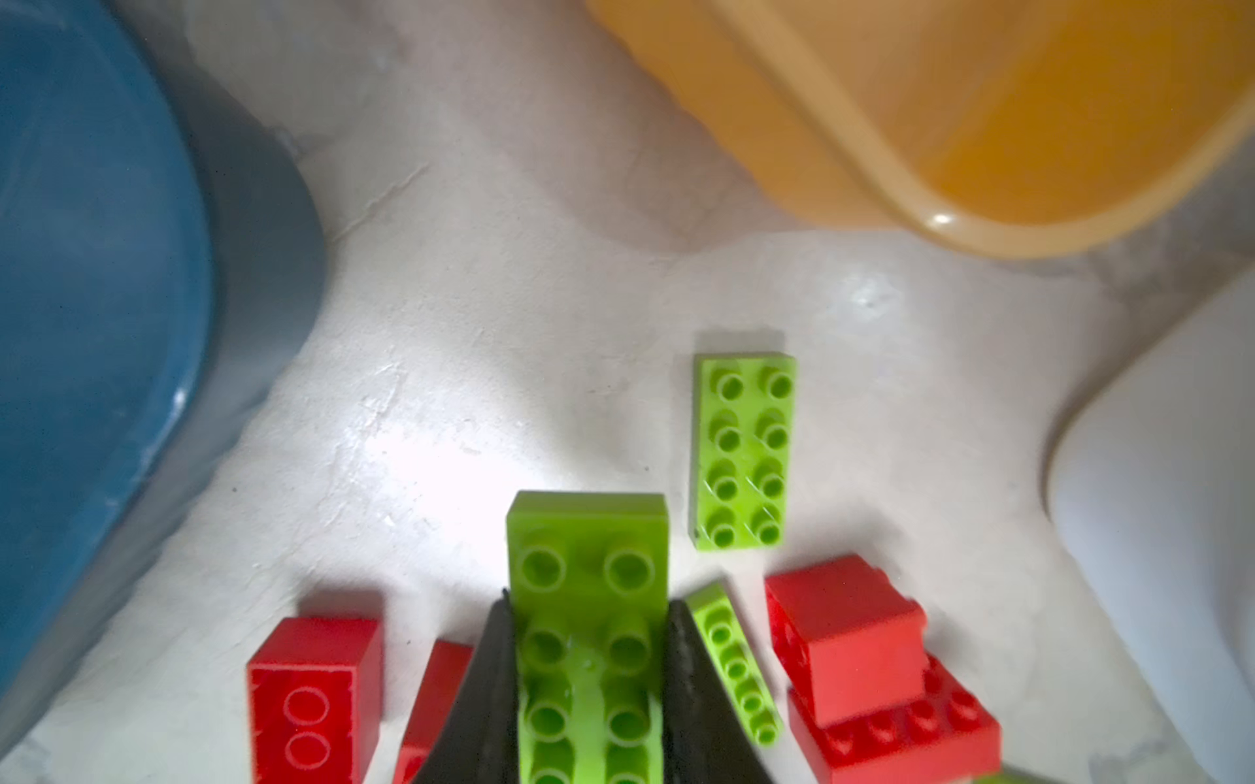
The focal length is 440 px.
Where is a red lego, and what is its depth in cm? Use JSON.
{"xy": [847, 630], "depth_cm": 14.5}
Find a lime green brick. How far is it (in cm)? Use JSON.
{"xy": [712, 611], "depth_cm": 16.2}
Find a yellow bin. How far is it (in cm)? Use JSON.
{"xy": [995, 93], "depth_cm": 13.8}
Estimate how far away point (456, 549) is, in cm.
15.6
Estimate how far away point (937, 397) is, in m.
0.166
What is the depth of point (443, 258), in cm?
13.7
